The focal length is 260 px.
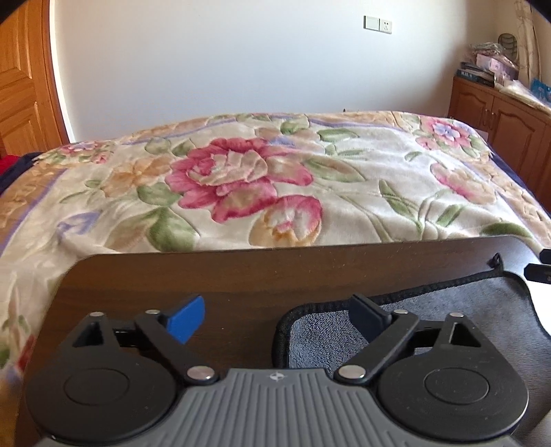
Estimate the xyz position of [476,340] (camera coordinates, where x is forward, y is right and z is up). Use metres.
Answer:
(0.069, 0.074, -0.038)

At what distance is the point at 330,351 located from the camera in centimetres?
17.2

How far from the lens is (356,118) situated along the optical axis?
0.61m

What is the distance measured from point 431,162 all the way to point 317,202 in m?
0.32

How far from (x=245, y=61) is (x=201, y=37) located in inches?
10.86

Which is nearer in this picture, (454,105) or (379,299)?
(379,299)

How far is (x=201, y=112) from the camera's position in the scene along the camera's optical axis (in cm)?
124.8

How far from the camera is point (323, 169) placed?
442 millimetres

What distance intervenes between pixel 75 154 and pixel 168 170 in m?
0.36

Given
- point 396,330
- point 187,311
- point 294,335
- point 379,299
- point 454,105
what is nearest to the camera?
point 396,330

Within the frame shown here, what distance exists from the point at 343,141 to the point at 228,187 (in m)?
0.30

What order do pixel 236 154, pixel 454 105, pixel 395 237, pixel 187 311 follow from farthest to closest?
pixel 454 105 > pixel 236 154 > pixel 395 237 > pixel 187 311

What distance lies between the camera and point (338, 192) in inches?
15.14

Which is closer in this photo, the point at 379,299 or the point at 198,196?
the point at 379,299

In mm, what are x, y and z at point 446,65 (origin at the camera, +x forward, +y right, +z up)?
(1045, 1038, 1069)

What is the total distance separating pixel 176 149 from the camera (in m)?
0.51

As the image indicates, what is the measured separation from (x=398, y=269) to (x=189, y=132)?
0.56 m

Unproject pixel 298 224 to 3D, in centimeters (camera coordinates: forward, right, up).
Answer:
(32.3, 2.5, 1.7)

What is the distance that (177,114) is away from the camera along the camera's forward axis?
48.53 inches

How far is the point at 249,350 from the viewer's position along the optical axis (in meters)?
0.18

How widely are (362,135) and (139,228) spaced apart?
512 millimetres

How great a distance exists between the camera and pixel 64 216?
337 mm

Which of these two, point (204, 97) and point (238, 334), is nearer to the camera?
point (238, 334)
